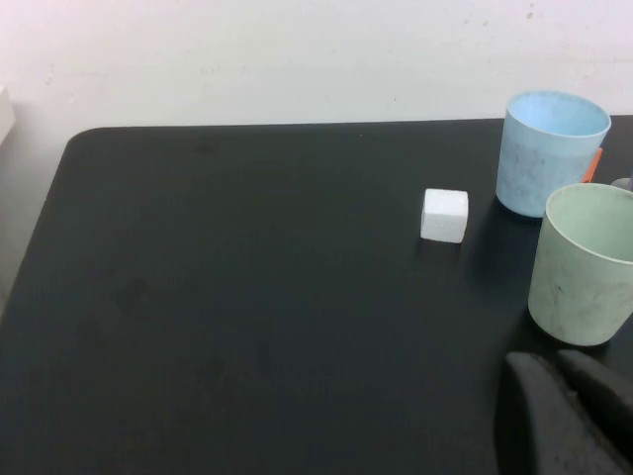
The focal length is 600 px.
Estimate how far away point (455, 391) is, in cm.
37.0
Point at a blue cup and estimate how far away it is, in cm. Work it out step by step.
Pixel: (559, 158)
Endpoints: (509, 209), (570, 94)
Size in pixels = √((570 - 509)² + (209 - 94)²) = 130 px
Physical size ≈ 10.5 cm
Distance = focal length × physical size / size in pixels = 600 × 10.5 / 130 = 48.5 cm
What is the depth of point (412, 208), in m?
0.523
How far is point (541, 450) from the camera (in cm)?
7.9
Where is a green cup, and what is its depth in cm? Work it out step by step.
Pixel: (581, 289)
Endpoints: (580, 184), (580, 344)
Size in pixels = 344 - 184 = 160 px
Physical size ≈ 10.7 cm
Distance = focal length × physical size / size in pixels = 600 × 10.7 / 160 = 40.1 cm
